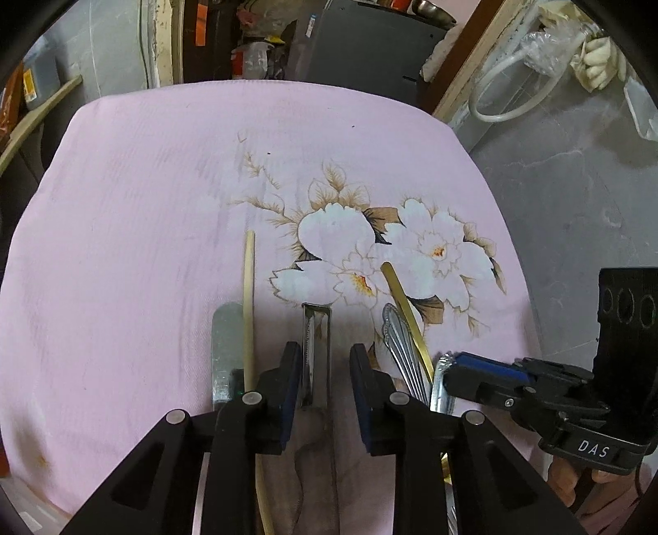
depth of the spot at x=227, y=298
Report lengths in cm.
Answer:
About 12.6 cm.
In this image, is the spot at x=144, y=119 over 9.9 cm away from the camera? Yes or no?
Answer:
Yes.
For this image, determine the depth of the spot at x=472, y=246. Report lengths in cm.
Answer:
About 18.7 cm.
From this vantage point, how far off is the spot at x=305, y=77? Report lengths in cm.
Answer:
About 67.0 cm.
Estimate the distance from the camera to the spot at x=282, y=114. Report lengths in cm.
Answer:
About 19.0 cm.
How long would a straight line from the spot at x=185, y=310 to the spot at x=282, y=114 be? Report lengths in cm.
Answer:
About 18.8 cm.
